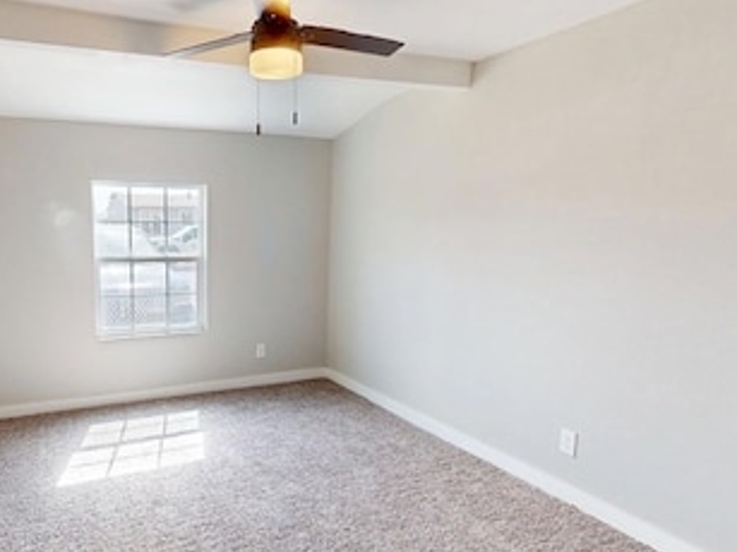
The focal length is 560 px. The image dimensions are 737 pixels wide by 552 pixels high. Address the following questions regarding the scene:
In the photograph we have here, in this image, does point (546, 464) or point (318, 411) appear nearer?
point (546, 464)

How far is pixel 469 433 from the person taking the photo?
358cm

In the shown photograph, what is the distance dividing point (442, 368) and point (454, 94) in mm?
1687

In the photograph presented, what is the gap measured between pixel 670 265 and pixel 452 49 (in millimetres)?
1504

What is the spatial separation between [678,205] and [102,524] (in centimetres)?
282

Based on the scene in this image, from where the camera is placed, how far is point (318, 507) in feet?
8.98

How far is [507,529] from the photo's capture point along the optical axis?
2710 mm

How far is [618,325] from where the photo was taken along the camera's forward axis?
2.78 m

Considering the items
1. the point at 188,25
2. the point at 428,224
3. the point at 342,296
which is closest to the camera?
the point at 188,25

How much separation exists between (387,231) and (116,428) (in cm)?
235

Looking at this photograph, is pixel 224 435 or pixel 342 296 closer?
pixel 224 435

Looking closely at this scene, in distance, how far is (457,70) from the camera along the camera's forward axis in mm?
3366

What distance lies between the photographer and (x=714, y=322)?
245 cm

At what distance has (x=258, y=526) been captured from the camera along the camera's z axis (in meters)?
2.51

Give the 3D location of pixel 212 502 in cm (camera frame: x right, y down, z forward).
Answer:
(-80, 114, 269)

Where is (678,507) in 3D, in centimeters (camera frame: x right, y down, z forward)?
(122, 96, 260)

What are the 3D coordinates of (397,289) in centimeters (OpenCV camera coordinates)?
(15, 10, 414)

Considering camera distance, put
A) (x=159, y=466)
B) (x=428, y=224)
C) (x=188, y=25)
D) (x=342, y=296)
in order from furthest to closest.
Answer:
(x=342, y=296) → (x=428, y=224) → (x=159, y=466) → (x=188, y=25)

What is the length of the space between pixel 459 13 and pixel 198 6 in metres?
1.14

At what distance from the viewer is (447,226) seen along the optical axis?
12.1 ft

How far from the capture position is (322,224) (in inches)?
189

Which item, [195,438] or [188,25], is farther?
[195,438]

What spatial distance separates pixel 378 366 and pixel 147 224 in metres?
2.06
